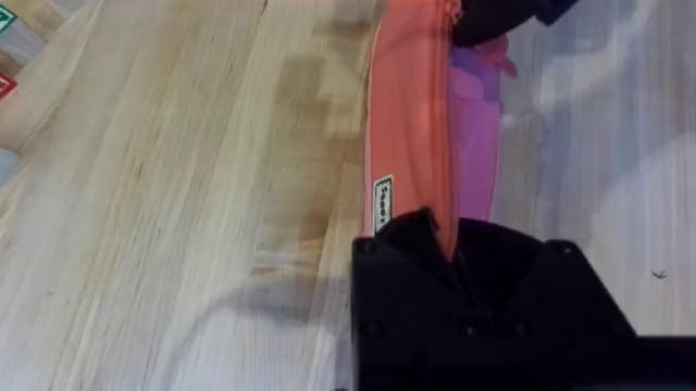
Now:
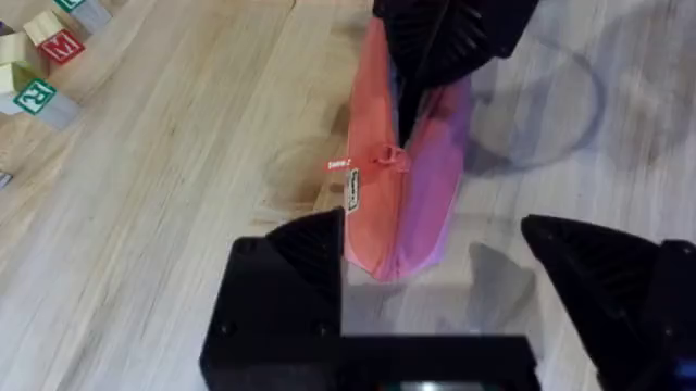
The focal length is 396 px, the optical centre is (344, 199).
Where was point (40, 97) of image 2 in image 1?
out of view
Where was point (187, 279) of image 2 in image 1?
[181, 354]
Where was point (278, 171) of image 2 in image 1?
[275, 204]
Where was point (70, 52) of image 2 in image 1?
[0, 91]
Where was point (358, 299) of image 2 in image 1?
hidden
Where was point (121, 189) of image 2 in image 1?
[83, 252]
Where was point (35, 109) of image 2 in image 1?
out of view
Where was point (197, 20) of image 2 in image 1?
[151, 35]
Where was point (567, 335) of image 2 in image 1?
hidden
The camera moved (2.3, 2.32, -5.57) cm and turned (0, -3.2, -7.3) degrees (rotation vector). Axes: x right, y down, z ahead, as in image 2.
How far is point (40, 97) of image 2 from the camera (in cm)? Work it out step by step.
In image 1: out of view, so can't triangulate
Estimated depth ~ 34.3 cm
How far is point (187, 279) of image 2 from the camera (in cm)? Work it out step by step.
In image 1: (181, 354)
Lens distortion: small
Corrected for the turn = (181, 354) rotated by (0, 3.2, 7.3) degrees = (188, 330)
Disparity in y = 330 - 279 = 51 px
Pixels from centre = 330 - 199 = 131 px
Depth = (focal length * move down - pixels from centre * move ahead) / disparity = (396 * 2.32 - 131 * (-5.57)) / 51 = (918.72 - (-729.67)) / 51 = 1648.39 / 51 = 32.3 cm
